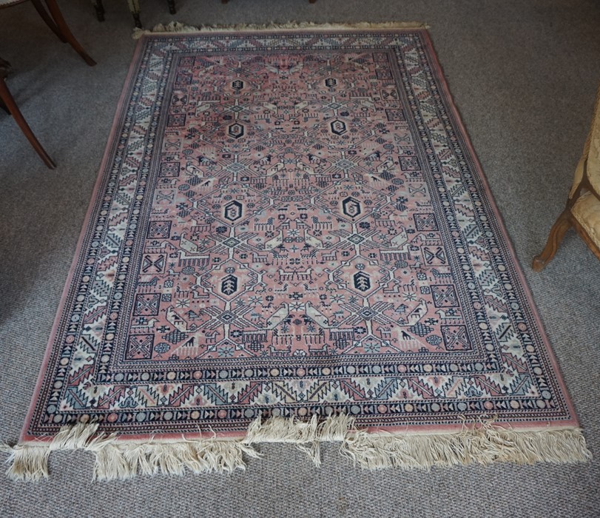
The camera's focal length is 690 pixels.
shallower of the spot at pixel column 418, row 151 and the area rug located at column 293, row 273	the area rug located at column 293, row 273
distance from camera to the spot at pixel column 499, row 426	2.13 metres
the spot at pixel column 77, row 306 distance to camera	2.36 metres
the spot at pixel column 320, row 360 range from camera	2.25 metres
